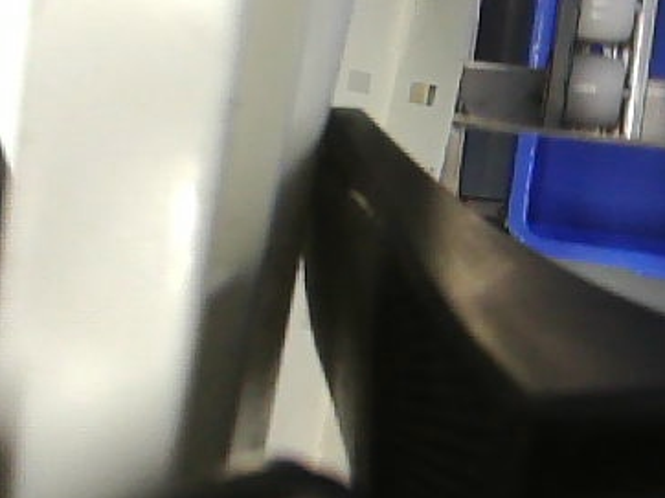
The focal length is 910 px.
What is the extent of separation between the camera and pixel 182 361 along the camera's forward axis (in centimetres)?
8.6

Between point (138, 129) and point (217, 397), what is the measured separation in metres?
0.029

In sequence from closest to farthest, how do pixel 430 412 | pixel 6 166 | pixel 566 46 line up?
pixel 430 412, pixel 6 166, pixel 566 46

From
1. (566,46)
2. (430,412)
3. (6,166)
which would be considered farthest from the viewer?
(566,46)

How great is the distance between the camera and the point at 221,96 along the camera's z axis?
85 mm

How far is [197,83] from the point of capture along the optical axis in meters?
0.085

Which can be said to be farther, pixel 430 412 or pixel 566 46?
pixel 566 46

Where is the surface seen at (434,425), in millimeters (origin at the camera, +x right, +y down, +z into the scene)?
(8, 15, 75)

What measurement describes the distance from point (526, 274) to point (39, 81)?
49 millimetres

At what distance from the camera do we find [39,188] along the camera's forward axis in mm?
86

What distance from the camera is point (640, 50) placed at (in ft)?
1.164

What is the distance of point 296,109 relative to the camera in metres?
0.103

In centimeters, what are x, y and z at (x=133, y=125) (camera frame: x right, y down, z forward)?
(-1.9, -1.2, 8.5)

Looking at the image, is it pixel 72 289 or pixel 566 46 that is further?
pixel 566 46

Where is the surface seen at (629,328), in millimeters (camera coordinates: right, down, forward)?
(23, 6, 68)

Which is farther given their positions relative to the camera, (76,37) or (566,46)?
(566,46)

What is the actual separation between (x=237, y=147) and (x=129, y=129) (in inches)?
0.42

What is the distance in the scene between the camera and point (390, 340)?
0.289 ft

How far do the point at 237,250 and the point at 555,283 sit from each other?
0.034 metres

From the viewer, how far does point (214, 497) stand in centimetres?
6.3

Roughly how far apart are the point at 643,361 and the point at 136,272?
0.047 metres

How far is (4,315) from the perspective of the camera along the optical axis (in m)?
0.086

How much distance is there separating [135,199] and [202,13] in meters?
0.018
